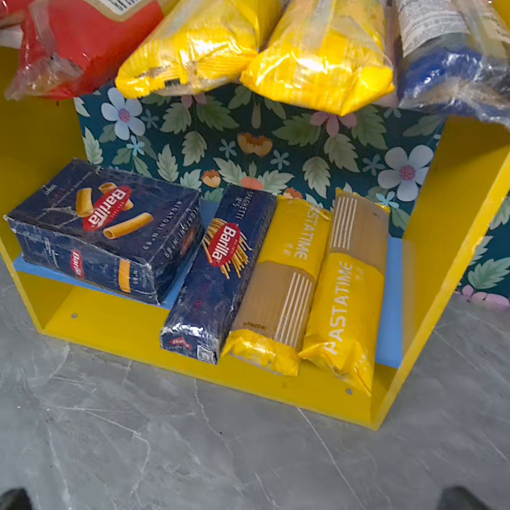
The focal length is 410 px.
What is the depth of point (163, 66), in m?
0.239
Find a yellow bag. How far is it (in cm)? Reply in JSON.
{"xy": [322, 66], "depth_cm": 22.4}
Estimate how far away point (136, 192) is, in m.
0.521
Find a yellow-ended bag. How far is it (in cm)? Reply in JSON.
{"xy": [350, 287], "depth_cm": 44.8}
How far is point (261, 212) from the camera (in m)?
0.558
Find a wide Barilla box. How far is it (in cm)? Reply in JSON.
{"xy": [111, 226], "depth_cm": 48.2}
